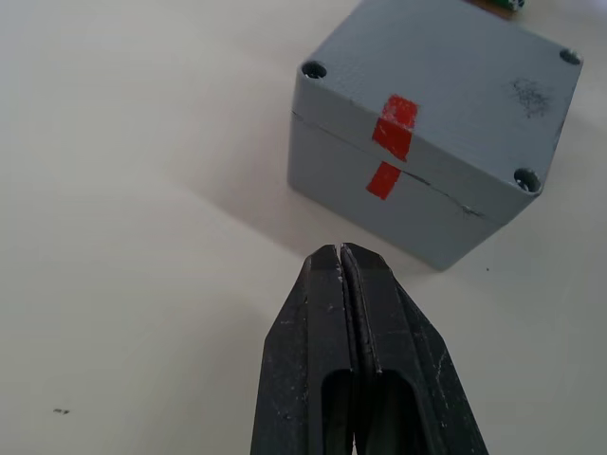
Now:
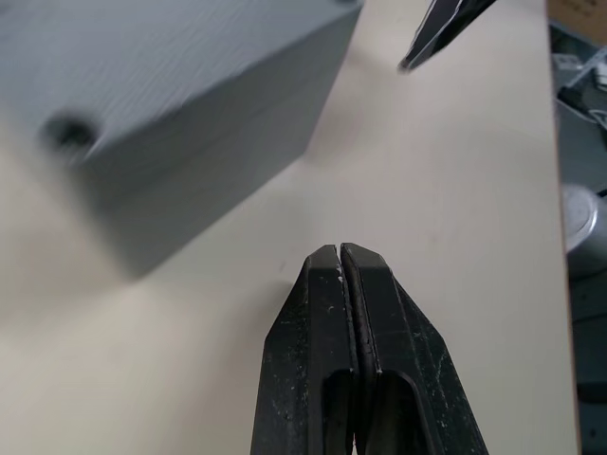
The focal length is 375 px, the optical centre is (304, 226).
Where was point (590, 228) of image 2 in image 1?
out of view
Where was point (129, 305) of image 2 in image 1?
hidden
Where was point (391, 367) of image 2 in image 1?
on the gripper
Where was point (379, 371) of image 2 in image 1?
on the gripper
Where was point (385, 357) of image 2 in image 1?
on the gripper
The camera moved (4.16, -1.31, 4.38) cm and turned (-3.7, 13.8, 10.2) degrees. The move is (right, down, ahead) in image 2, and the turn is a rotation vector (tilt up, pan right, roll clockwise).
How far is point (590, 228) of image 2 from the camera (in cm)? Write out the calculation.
Same point in image 1: out of view, so can't triangulate
Depth by eye ≈ 28.9 cm
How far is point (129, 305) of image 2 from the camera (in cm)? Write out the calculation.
Same point in image 1: hidden, so can't triangulate
Depth by eye ≈ 10.2 cm
